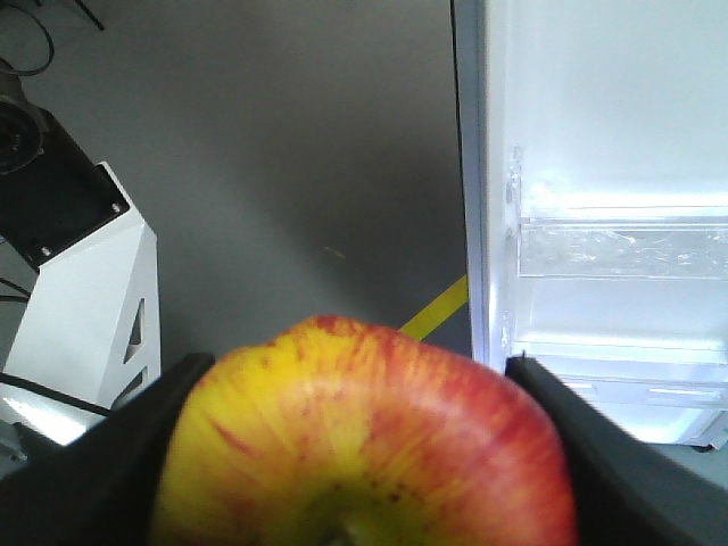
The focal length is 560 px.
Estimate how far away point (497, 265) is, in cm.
55.0
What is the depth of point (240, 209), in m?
1.54
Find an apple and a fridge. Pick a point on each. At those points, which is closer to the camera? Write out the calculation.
Apple: pixel (345, 431), depth: about 8.0 cm
Fridge: pixel (593, 101), depth: about 42.7 cm
Compare the depths: 8.0 < 42.7
Closer to the camera: apple
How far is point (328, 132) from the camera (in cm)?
166.0
